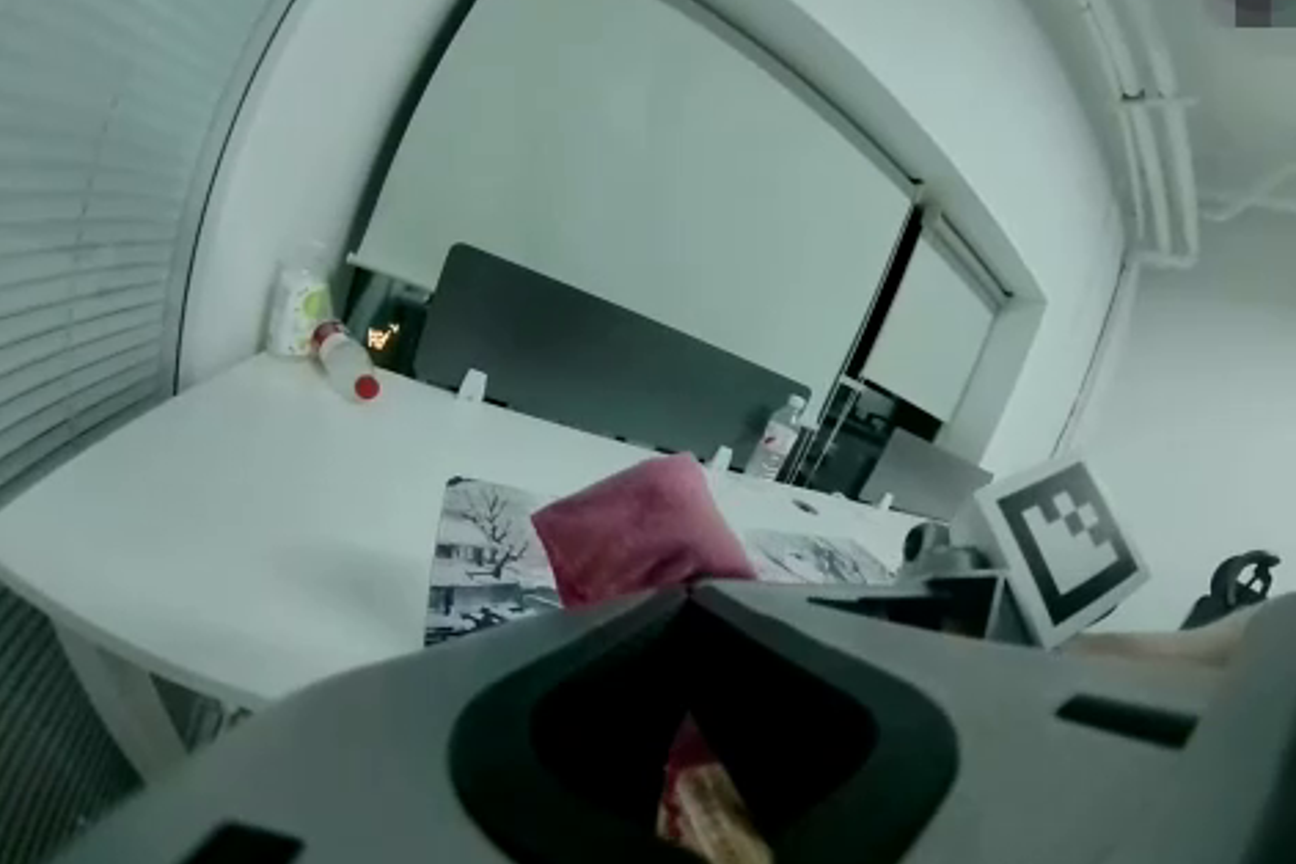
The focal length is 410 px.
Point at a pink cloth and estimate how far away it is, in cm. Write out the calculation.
Location: (639, 529)
Opposite edges: (554, 572), (720, 512)
Span in pixels = sqrt((720 - 554)^2 + (572 - 512)^2) = 177 px
Actual span ≈ 7.9 cm
Distance = focal length * actual span / span in pixels = 410 * 7.9 / 177 = 18.3 cm
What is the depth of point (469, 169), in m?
0.707
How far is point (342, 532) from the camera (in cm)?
29.3
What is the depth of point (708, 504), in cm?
18.4
